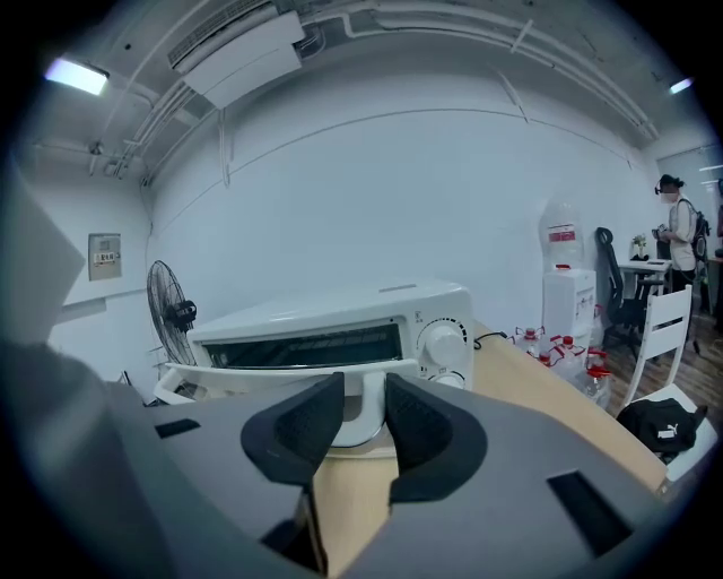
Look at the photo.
<question>What depth would a depth sensor at the camera report for the surface at [357, 266]? Give it in centimetres. Just the number.</question>
<answer>107.6</answer>
<question>How far away does the surface at [450, 287] sit from the point where this was shot? Give it in centimetres. Just the number.</question>
<answer>16.8</answer>
<question>Give the depth of the surface at [519, 274] relative to the camera. Give it in centimetres. Just the number.</question>
<answer>95.1</answer>
<question>distance camera the surface at [301, 137]
Give it in centimetres. Just the number.</question>
<answer>100.6</answer>
<question>I'd like the distance from the camera to the surface at [482, 180]. Give it in centimetres. Just the number.</question>
<answer>90.2</answer>
<question>The surface at [485, 294] — depth? Give it in centimetres. Just the number.</question>
<answer>100.3</answer>
<question>i need the depth for the surface at [314, 269]
Give it in centimetres. Just the number.</question>
<answer>111.2</answer>
